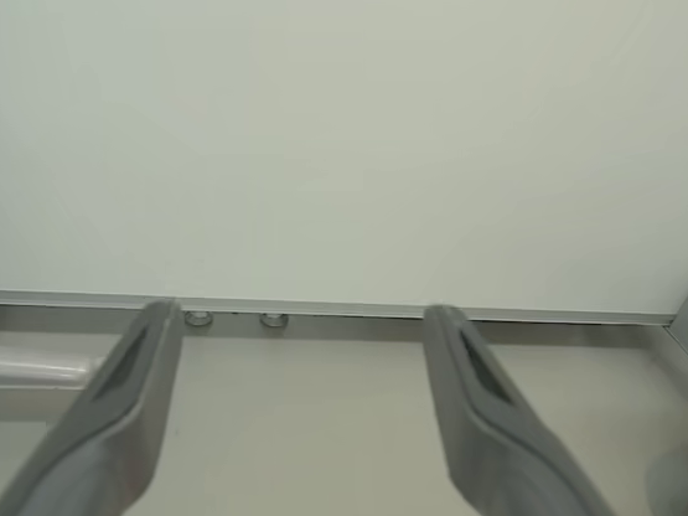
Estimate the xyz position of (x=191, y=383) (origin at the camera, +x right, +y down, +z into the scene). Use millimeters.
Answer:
(-183, 152, 712)

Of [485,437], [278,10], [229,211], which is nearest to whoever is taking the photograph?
[485,437]

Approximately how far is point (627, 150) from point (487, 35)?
22.7 centimetres

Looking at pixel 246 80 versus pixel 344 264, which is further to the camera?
pixel 344 264

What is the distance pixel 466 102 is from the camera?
2.099 feet

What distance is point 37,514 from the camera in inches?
2.43

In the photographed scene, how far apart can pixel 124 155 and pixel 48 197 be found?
0.096 metres

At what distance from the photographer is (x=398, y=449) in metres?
0.685

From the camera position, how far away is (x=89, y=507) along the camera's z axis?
0.067 metres

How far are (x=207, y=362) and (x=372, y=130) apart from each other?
34.9cm

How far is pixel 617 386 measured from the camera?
0.845 meters

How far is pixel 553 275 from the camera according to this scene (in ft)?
2.612

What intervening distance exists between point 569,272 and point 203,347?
47.9cm

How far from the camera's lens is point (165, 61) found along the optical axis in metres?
0.558

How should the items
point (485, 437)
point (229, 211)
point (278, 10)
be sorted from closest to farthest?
1. point (485, 437)
2. point (278, 10)
3. point (229, 211)

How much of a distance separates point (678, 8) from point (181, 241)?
1.836 feet

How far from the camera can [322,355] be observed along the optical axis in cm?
79.5

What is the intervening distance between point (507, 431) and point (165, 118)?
56.8cm

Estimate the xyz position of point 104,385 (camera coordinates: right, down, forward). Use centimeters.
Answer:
(-3.4, 1.8, 8.2)

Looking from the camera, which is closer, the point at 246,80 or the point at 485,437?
the point at 485,437

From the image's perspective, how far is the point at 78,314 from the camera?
2.516ft

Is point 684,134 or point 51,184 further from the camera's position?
point 684,134

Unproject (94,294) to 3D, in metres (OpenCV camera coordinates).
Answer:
(-0.294, 0.042, 0.689)
